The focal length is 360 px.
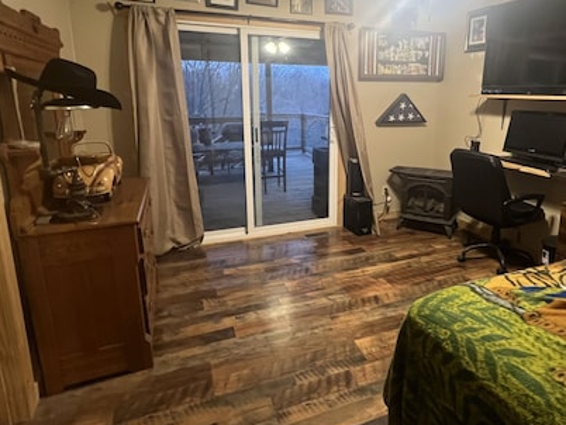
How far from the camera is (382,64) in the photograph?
3.56 meters

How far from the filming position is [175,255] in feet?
11.2

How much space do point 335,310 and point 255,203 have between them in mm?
1583

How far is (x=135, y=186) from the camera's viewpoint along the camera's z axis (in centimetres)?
251

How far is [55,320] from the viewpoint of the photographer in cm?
190

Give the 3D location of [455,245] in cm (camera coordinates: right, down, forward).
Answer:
(166, 31, 335)

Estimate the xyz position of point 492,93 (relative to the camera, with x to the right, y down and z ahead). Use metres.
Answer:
(1.86, -1.05, 2.91)

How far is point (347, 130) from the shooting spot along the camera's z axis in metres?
3.57

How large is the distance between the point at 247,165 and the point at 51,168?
178 cm

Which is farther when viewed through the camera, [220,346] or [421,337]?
[220,346]

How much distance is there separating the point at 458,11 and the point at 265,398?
3799 mm

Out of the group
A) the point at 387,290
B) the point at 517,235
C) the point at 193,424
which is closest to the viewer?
the point at 193,424

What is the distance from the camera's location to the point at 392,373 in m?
1.42

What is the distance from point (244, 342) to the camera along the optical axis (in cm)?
224

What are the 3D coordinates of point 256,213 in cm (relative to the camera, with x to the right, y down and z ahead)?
(-23, -2, 375)

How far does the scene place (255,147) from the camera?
11.6ft

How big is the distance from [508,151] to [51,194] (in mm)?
3308

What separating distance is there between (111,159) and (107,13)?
1.53 m

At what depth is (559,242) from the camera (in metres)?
2.32

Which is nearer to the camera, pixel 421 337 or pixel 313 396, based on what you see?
pixel 421 337

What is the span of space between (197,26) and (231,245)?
6.52ft

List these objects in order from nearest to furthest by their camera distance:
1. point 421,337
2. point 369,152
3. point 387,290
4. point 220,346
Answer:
point 421,337 < point 220,346 < point 387,290 < point 369,152

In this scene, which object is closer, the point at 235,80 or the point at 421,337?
the point at 421,337
